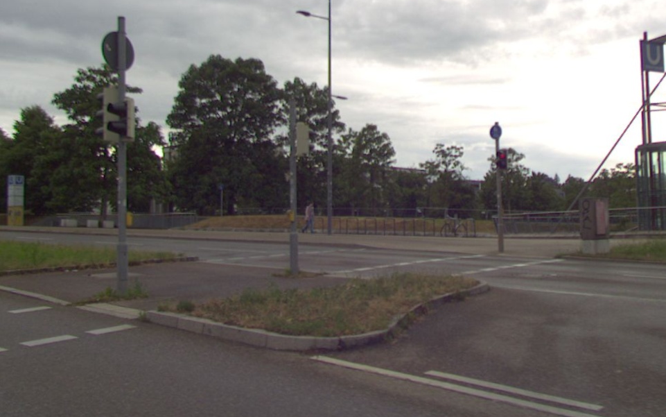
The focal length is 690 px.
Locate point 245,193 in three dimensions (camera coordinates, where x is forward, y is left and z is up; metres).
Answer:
(55.56, 6.84, 1.17)

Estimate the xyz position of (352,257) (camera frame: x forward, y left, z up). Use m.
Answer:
(21.87, -0.66, -1.49)

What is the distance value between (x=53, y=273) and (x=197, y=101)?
44.3 metres

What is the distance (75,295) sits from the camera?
1194 cm

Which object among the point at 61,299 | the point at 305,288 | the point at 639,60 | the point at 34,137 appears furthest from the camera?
the point at 34,137

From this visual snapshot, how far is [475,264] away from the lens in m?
19.0

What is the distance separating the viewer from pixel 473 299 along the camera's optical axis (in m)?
10.1

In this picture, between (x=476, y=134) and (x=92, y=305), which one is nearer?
(x=92, y=305)

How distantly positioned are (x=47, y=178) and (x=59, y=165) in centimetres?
190

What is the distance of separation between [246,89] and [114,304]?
52.2 metres

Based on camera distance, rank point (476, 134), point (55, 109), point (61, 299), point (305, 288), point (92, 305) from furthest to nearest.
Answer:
point (55, 109)
point (476, 134)
point (305, 288)
point (61, 299)
point (92, 305)

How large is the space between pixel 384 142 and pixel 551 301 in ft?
197

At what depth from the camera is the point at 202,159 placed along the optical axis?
5794 centimetres

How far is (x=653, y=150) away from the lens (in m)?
36.8

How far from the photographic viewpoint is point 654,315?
904 centimetres

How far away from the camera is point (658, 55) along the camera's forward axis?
3788cm

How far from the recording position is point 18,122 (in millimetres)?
57047

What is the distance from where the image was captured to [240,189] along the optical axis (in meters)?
56.4

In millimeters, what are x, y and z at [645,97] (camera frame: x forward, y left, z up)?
(38975, -18331, 6309)

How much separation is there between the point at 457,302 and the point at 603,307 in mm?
2141

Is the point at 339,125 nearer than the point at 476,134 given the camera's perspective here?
No

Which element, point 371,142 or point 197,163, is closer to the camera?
point 197,163

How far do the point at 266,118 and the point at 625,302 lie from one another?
4997 cm
